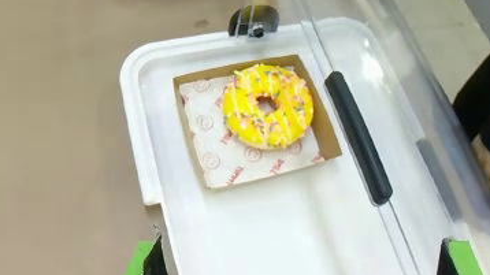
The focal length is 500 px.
the yellow donut aperture needed: 9 cm
